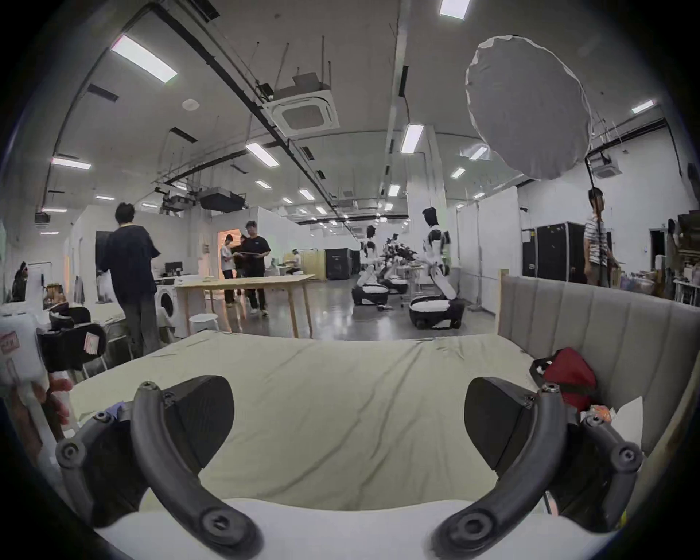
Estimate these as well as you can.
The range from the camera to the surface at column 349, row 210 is 8369 millimetres.
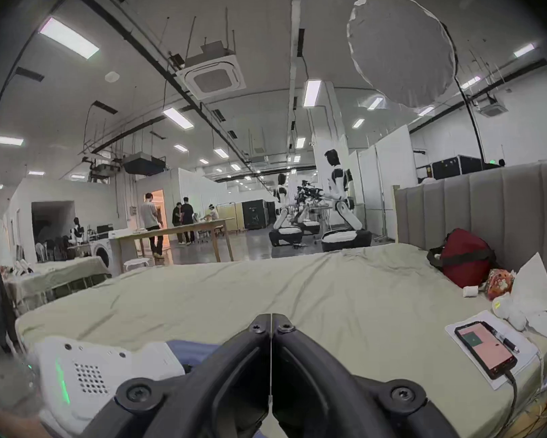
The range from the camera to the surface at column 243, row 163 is 8310 millimetres.
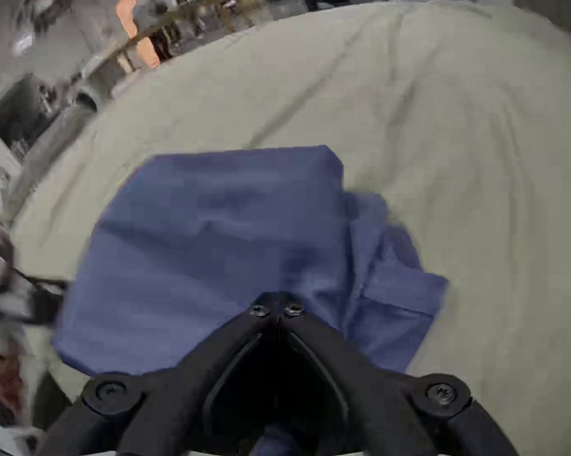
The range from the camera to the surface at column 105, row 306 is 179 millimetres.
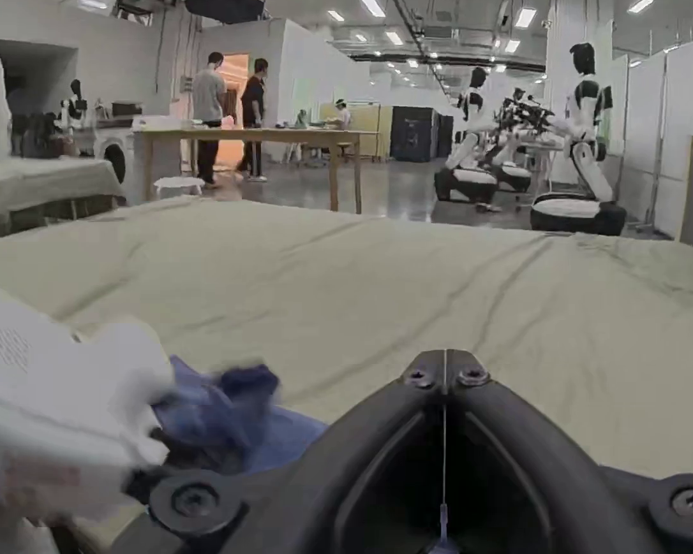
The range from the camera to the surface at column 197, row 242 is 912 millimetres.
